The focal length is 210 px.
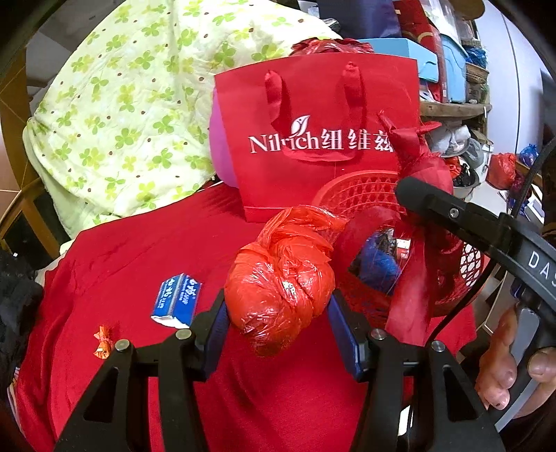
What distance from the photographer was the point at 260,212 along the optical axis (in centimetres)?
45.7

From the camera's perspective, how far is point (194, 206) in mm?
646

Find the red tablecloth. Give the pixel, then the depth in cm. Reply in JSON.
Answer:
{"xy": [139, 250], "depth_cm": 51.2}

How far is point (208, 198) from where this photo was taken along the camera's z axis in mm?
665

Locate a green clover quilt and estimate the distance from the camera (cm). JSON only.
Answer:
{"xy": [122, 104], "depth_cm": 62.4}

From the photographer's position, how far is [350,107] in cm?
27.1

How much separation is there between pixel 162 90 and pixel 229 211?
0.732 meters

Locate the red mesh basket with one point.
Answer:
(361, 195)

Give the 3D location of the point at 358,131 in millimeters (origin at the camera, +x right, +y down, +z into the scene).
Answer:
(132, -174, 298)

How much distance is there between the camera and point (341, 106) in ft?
0.911

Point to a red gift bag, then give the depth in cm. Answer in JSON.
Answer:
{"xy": [313, 139], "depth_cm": 33.2}

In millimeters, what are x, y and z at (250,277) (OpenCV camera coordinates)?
(-13, 18, 98)

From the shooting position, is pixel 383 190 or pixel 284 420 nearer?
pixel 284 420

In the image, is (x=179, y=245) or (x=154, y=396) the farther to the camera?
(x=179, y=245)

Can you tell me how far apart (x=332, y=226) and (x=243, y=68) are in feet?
1.051

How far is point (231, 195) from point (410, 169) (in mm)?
576

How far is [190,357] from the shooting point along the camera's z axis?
68 millimetres

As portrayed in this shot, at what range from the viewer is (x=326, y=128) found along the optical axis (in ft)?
1.020

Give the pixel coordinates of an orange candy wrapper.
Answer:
(103, 342)

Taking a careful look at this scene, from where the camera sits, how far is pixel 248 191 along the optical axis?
433 millimetres

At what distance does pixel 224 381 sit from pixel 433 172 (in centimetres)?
31.3

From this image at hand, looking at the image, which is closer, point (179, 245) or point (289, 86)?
point (289, 86)
